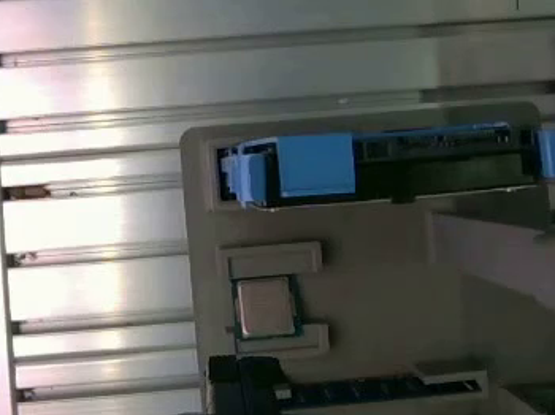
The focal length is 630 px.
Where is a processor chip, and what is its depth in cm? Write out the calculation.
Pixel: (264, 301)
Edges: (236, 309), (294, 305)
Size in pixels = sqrt((294 - 236)^2 + (309 - 305)^2) = 58 px
Real size ≈ 3.4 cm
Distance = focal length * real size / size in pixels = 630 * 3.4 / 58 = 36.9 cm
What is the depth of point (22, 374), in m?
0.372
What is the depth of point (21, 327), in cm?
37.6
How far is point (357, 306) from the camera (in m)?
0.369
